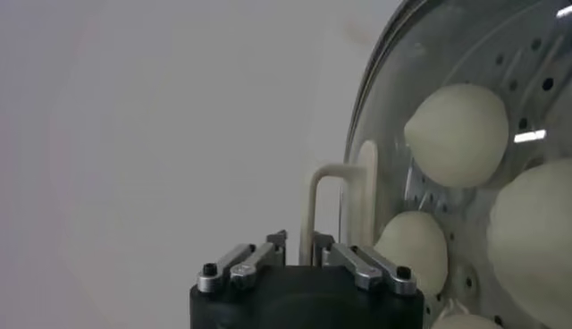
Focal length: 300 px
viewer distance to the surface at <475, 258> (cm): 21.9
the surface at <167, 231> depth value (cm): 48.2
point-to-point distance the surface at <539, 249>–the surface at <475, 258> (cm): 10.9
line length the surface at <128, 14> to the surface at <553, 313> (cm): 61.9
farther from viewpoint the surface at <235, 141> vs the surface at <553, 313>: surface at <235, 141>
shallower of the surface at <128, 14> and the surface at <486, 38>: surface at <486, 38>
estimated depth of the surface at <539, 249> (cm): 12.2
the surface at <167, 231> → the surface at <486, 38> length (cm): 47.9
